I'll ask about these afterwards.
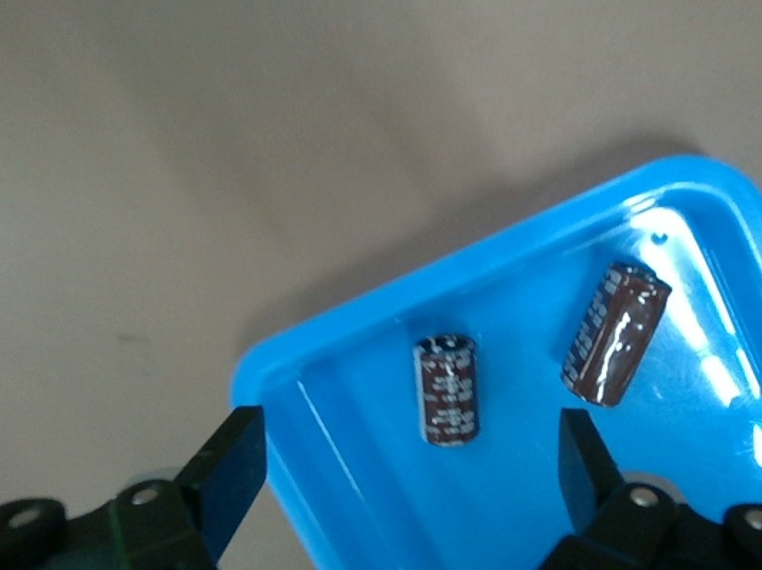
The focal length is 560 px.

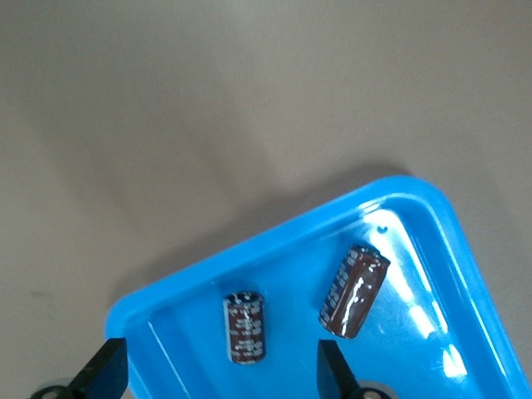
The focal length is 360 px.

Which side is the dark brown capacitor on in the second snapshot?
right
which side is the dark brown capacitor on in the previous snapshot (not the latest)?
right
